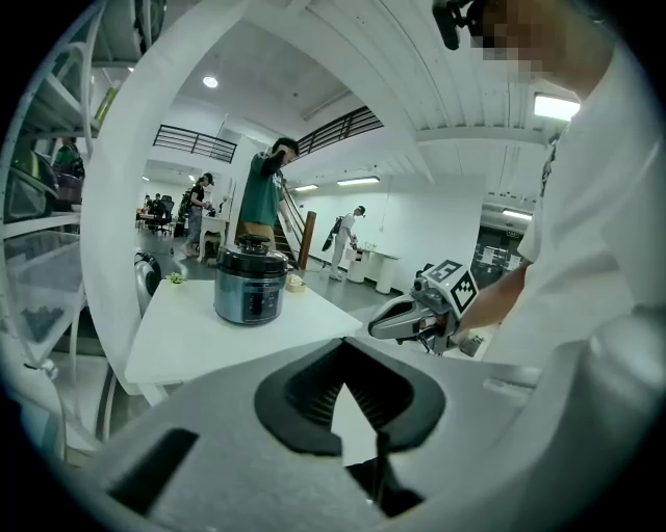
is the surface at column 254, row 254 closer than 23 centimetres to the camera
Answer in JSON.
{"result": false}
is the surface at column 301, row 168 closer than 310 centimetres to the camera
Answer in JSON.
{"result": false}
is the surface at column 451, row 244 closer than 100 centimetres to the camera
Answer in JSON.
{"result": false}
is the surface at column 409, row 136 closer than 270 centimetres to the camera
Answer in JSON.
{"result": true}
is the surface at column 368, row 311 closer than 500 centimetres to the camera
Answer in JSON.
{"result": true}
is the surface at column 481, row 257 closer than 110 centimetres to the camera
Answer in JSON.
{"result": false}
